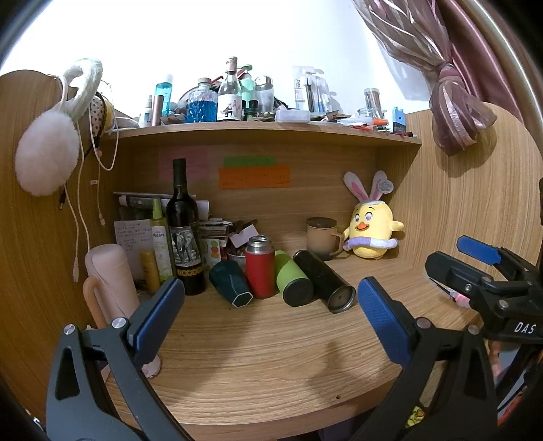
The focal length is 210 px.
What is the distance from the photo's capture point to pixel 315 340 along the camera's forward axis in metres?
0.300

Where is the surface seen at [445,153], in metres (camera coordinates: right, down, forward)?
(0.431, -0.166, 0.364)

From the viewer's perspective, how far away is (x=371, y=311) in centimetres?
9.0

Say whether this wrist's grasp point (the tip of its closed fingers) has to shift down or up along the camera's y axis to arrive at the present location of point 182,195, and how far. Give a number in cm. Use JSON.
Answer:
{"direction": "up", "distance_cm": 8.6}

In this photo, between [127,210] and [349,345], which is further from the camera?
[127,210]

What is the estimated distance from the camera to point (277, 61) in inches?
20.99

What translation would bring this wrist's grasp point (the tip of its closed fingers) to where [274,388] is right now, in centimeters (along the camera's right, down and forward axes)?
(0.4, 18.6, 7.8)

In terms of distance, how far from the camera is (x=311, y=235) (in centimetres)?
60.1

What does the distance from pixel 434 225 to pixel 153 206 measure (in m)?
0.692

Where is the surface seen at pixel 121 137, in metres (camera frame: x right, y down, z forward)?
(-0.291, -0.161, 0.302)

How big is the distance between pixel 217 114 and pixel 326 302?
42.7 centimetres

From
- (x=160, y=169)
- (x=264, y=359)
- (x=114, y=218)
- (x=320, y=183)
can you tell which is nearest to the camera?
(x=264, y=359)

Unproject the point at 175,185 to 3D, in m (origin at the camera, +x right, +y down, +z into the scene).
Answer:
(-0.196, -0.073, 0.390)

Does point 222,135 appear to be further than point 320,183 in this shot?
No

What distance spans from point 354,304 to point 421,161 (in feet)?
1.380

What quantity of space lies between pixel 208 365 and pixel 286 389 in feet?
0.393

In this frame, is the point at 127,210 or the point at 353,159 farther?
the point at 353,159

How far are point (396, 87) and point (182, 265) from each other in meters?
0.843

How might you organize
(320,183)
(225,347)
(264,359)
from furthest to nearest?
(320,183) > (225,347) > (264,359)

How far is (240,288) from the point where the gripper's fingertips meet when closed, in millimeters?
283

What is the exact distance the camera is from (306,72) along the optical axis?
502mm

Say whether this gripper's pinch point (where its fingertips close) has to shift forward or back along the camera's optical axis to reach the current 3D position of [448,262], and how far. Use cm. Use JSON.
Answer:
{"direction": "back", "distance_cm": 3.4}

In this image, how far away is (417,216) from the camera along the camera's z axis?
490mm

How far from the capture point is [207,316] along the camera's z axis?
0.363 metres

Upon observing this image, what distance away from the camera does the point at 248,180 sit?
0.597 metres

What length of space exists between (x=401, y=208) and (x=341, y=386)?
0.540 metres

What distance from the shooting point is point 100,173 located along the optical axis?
316 mm
